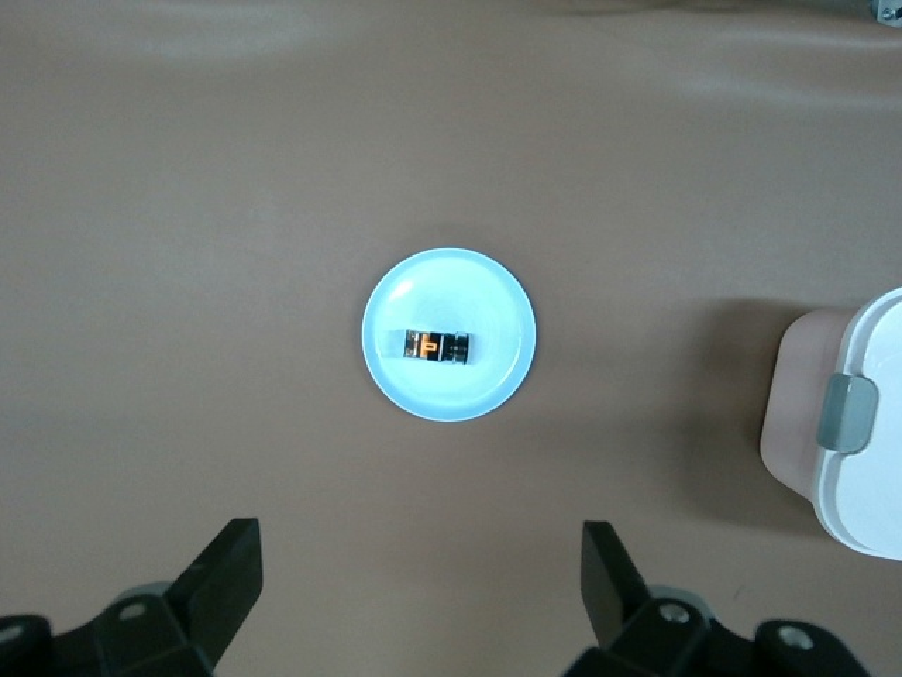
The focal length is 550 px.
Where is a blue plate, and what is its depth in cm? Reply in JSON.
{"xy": [440, 289], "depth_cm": 59.6}
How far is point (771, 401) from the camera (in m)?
0.59
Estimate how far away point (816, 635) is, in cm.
9.4
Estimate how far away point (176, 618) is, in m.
0.11
